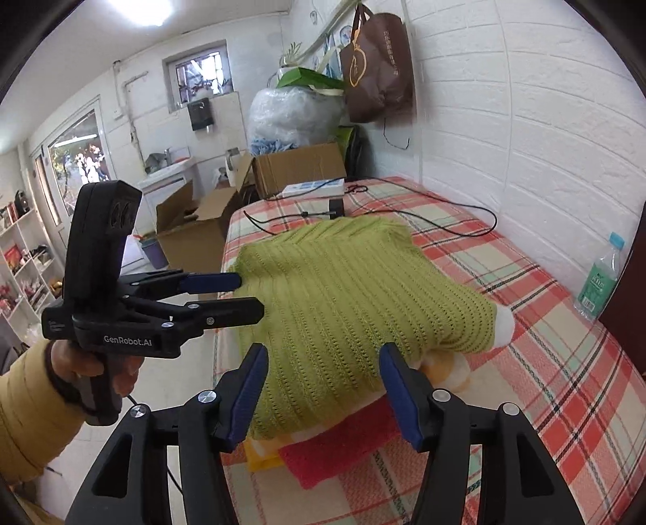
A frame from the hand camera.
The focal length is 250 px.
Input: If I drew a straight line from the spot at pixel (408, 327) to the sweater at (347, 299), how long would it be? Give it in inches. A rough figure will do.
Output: About 2 in.
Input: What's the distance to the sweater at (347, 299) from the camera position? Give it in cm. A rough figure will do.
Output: 18 cm or so.
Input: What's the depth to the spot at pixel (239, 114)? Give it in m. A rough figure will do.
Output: 1.53 m from the camera.
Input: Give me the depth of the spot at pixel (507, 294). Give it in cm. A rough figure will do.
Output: Depth: 31 cm.
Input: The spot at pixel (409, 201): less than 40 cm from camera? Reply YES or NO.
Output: NO
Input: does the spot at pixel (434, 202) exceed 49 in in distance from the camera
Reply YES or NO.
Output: NO
